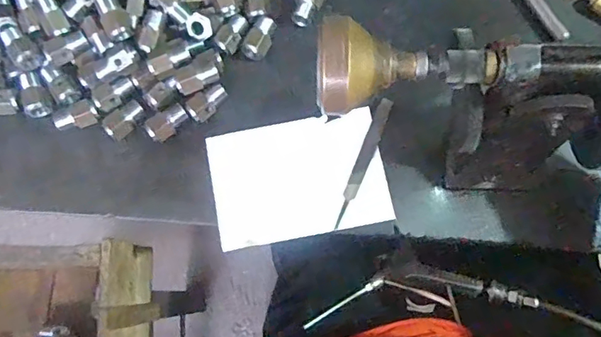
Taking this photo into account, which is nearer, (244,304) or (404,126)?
(404,126)

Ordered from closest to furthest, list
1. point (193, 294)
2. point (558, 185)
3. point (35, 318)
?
1. point (558, 185)
2. point (35, 318)
3. point (193, 294)

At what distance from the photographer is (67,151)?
483mm

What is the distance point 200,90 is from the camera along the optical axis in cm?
46.5

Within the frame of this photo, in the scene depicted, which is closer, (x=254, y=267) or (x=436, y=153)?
(x=436, y=153)

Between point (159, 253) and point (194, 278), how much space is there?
0.287 ft

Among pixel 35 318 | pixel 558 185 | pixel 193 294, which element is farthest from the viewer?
pixel 193 294

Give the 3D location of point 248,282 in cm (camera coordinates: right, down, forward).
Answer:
(-10.8, 23.5, 104.0)

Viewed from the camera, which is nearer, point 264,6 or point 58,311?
point 264,6

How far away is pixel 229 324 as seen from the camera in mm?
1021

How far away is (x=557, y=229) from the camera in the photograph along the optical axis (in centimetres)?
45.8

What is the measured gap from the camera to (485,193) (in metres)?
0.464

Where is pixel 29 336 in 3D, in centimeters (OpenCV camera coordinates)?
(-35.4, 22.0, 65.6)

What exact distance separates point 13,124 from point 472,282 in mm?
507

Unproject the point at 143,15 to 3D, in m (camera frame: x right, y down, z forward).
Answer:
(-0.148, -0.144, 0.473)

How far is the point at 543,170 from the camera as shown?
0.455 m

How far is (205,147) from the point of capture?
48.2 centimetres

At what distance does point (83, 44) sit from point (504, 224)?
1.390 ft

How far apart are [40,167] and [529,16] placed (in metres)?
0.502

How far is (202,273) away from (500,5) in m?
0.755

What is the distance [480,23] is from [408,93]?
12.1 cm

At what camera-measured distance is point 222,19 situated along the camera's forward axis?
1.600ft

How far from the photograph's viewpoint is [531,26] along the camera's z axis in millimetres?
503
